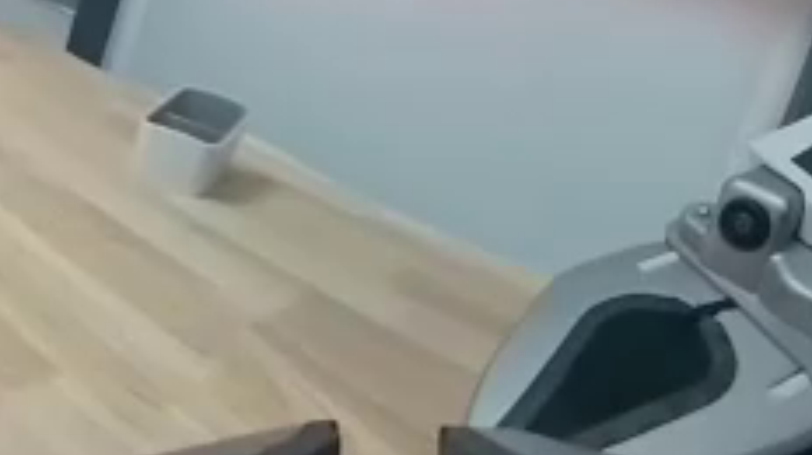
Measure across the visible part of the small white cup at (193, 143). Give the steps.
Physical size: about 10.0 cm
Opposite edges: (144, 125), (232, 158)
Apparent size = sqrt((232 - 144)^2 + (158 - 125)^2) = 94 px
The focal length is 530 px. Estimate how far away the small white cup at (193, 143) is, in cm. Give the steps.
Distance = focal length * physical size / apparent size = 530 * 10.0 / 94 = 56.4 cm
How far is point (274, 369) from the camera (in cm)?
32.2
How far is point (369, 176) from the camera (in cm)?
122.9
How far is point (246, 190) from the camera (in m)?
0.629
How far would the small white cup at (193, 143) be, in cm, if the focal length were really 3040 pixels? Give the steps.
Distance = focal length * physical size / apparent size = 3040 * 10.0 / 94 = 323.4 cm
